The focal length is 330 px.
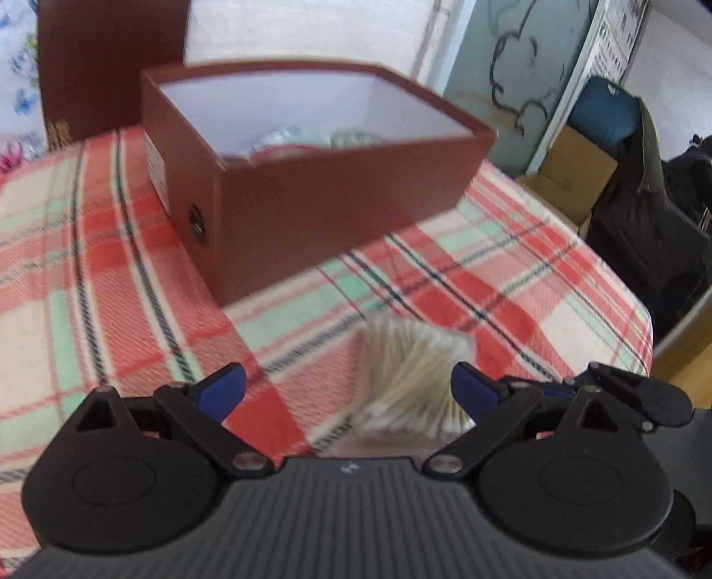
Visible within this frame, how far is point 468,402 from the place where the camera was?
11.4 cm

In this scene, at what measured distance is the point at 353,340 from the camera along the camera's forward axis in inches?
8.00

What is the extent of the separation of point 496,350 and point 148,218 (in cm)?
29.0

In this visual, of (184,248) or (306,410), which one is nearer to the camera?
(306,410)

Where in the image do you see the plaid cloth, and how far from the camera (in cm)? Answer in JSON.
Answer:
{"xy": [88, 249], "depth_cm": 20.0}

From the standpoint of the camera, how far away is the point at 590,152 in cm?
107.3

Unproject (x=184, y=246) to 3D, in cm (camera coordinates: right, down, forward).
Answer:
(-11.9, -2.9, 22.3)

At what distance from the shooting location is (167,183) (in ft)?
0.672

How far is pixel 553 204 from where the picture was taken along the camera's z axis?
1.202 m

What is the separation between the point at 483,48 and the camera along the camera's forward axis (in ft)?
2.101

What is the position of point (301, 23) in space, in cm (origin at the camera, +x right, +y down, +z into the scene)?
(-7.2, -42.3, 40.7)

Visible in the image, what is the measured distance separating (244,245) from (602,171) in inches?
61.45

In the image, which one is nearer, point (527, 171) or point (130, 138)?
point (130, 138)

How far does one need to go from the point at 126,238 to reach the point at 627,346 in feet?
1.586

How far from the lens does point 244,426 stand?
153 mm

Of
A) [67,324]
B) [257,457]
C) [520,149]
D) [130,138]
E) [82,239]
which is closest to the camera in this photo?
[257,457]

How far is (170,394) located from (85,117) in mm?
433

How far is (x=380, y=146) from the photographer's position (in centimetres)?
18.1
